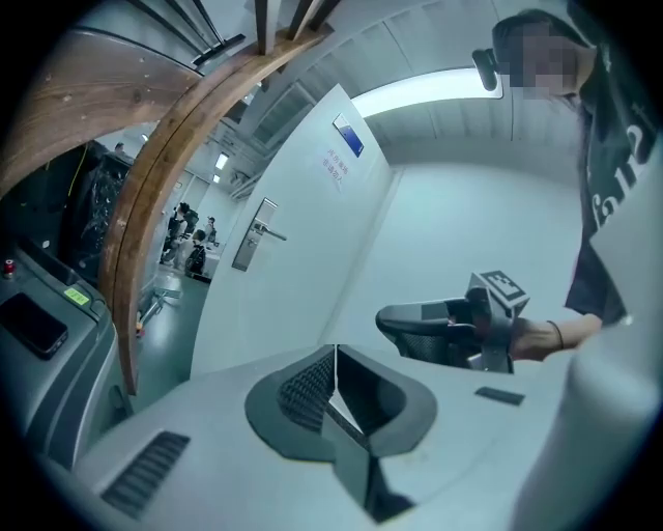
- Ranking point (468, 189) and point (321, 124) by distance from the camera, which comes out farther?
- point (468, 189)
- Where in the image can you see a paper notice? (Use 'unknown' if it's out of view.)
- (334, 166)
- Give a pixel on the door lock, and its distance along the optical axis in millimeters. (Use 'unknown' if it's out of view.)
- (252, 235), 658 millimeters
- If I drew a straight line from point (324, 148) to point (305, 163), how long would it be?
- 168 millimeters
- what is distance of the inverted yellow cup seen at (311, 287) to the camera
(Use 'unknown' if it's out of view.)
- unknown
